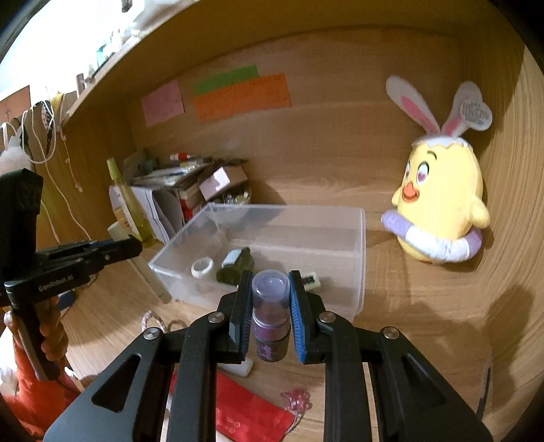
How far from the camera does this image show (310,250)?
332 millimetres

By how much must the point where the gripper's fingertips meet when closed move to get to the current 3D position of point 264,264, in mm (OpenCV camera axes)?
(-8, 24, 198)

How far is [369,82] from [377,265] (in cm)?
29.2

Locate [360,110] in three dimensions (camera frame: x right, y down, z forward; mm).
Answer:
(153, -192, 287)

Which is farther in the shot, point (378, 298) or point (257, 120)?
point (257, 120)

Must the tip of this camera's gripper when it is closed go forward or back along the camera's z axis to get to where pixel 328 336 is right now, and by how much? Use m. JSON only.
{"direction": "back", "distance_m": 0.062}

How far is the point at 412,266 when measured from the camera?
254mm

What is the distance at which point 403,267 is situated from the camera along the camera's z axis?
0.258m

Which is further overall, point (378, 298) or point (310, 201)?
point (310, 201)

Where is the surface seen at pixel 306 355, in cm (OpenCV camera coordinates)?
(1.3, 4.4, 6.0)

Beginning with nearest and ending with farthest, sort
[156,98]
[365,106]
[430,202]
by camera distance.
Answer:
[430,202] → [365,106] → [156,98]

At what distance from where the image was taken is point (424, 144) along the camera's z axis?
206mm

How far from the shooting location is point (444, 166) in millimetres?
176

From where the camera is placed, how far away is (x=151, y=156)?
50.9 cm

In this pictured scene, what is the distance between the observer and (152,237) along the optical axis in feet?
1.454

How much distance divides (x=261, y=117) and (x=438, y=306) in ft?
1.378

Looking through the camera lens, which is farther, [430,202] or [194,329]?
[430,202]

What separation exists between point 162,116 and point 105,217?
0.305 m

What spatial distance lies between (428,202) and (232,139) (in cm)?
37.1

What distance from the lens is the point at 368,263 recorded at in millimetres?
283

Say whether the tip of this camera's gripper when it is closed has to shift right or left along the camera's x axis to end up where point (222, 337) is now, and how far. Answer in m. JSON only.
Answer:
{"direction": "left", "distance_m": 0.018}

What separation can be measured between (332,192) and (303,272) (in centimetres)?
18.1

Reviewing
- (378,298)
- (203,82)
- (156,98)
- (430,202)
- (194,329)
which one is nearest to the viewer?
(194,329)

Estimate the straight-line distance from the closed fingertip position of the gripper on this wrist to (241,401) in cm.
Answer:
13.3

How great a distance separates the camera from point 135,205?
392 millimetres

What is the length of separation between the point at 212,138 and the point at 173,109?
13.2 cm

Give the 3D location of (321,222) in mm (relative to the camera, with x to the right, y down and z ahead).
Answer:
(78, -4, 303)
